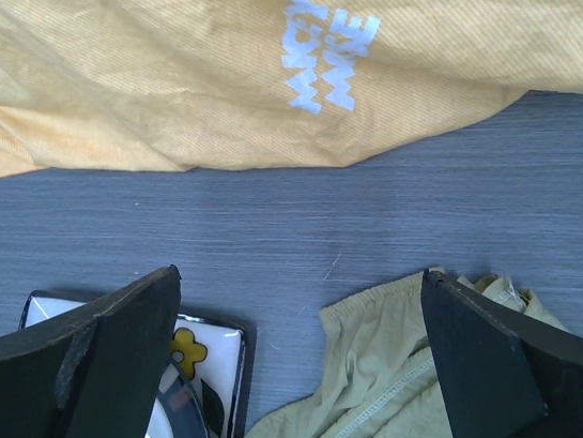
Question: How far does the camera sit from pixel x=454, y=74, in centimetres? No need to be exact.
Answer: Pixel x=454, y=74 sits about 24 centimetres away.

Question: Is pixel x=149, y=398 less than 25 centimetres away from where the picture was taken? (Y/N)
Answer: Y

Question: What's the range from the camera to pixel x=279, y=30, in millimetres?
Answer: Around 269 millimetres.

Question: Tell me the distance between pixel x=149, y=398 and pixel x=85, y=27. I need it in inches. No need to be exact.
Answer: The distance is about 10 inches.

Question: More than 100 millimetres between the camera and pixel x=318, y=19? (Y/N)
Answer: Y

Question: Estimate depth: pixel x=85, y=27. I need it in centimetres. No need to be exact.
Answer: I'd estimate 28 centimetres.

